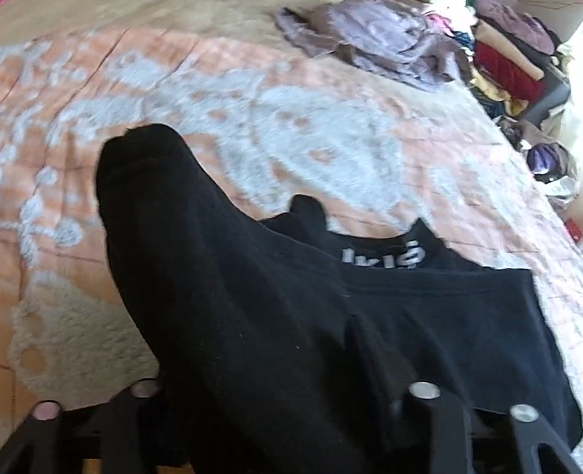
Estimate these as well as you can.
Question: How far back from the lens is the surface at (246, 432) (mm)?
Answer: 71 mm

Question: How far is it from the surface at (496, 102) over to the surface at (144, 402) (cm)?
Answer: 190.8 cm

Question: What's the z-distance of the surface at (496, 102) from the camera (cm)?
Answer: 145.3 cm

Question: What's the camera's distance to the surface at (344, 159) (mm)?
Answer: 350 mm

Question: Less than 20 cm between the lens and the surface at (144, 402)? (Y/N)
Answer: Y

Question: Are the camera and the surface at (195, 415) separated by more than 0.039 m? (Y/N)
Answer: Y

